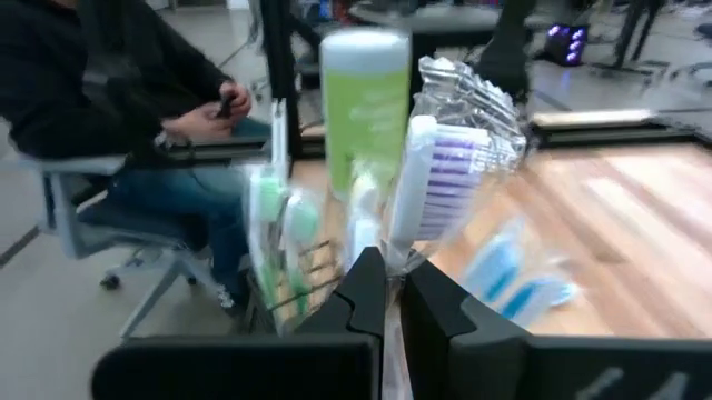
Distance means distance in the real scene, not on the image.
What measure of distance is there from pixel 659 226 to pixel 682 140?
32.7 centimetres

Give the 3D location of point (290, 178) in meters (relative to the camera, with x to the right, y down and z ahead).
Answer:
(-0.104, -0.037, 0.573)

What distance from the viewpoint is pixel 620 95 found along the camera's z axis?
354.2 centimetres

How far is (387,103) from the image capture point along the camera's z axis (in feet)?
1.403

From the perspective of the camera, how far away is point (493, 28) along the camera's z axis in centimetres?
52.3

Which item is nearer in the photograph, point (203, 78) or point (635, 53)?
point (203, 78)

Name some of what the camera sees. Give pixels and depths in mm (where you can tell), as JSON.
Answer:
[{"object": "seated person", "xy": [124, 111], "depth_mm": 562}, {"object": "clear-wrapped toothbrush", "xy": [444, 146]}]

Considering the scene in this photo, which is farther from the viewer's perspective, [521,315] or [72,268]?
[72,268]

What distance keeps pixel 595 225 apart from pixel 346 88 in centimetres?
36.0

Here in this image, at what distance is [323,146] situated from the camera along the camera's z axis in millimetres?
637

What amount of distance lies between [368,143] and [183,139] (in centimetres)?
38.0

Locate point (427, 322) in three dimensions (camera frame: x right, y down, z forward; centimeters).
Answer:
(1.4, 2.3, 6.9)

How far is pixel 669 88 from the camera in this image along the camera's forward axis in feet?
12.142

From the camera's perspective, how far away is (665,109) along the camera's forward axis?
10.491ft

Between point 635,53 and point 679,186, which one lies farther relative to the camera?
point 635,53

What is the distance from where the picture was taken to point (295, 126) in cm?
59.2

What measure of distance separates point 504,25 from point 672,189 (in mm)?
347

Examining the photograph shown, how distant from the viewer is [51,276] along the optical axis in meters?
1.530
